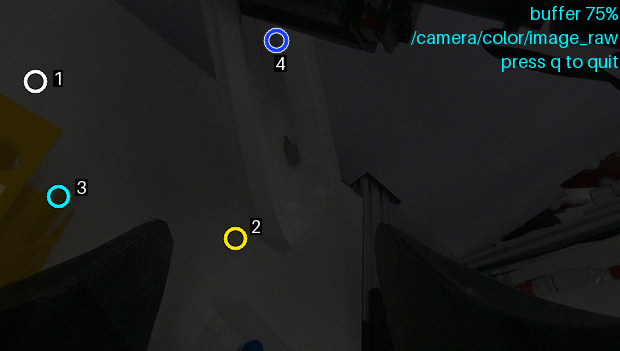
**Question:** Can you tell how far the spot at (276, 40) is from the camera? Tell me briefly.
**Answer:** Roughly 31.9 centimeters.

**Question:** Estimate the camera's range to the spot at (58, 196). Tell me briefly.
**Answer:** Close to 22.8 centimeters.

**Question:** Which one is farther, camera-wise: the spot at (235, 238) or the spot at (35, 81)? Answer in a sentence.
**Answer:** That would be the spot at (235, 238).

